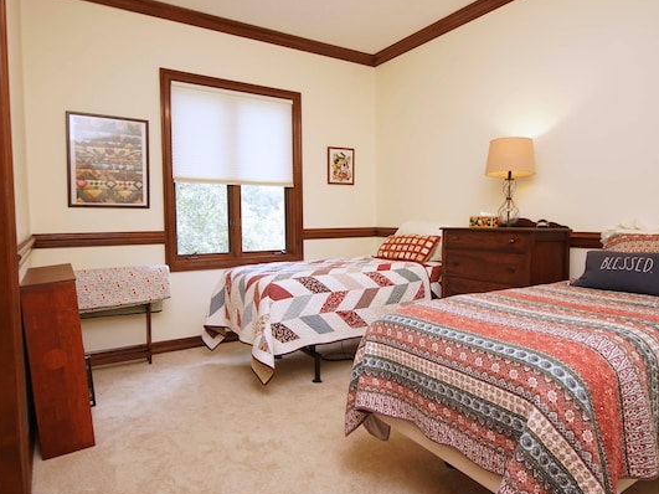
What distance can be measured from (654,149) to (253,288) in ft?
8.77

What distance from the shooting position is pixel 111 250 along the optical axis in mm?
3533

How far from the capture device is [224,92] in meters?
3.93

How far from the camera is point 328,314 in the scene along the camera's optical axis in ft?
9.74

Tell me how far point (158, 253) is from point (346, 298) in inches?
68.8

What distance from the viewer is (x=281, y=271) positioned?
3203 mm

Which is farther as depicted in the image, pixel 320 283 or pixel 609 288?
pixel 320 283

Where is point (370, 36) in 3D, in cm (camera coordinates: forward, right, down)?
(420, 41, -210)

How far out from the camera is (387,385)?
169cm

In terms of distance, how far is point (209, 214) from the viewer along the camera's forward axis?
3990mm

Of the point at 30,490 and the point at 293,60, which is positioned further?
the point at 293,60

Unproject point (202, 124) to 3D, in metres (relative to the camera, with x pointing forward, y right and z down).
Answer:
(3.85, -1.13, -1.10)

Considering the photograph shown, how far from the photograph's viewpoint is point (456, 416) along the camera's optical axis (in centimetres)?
139

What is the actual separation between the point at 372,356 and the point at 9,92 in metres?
1.84

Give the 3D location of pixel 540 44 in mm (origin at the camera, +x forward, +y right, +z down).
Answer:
(3070, 1574, -1513)

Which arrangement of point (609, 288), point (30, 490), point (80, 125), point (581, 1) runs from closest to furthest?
1. point (30, 490)
2. point (609, 288)
3. point (581, 1)
4. point (80, 125)

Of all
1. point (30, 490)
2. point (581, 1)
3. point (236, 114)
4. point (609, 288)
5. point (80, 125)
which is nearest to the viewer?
point (30, 490)

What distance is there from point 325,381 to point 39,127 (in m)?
2.81

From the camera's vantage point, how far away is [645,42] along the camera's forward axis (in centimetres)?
248

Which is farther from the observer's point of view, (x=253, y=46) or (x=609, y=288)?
(x=253, y=46)

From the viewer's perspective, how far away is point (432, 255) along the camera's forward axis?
12.0 ft

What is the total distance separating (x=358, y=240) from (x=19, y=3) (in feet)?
11.4

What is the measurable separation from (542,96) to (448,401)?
262 centimetres
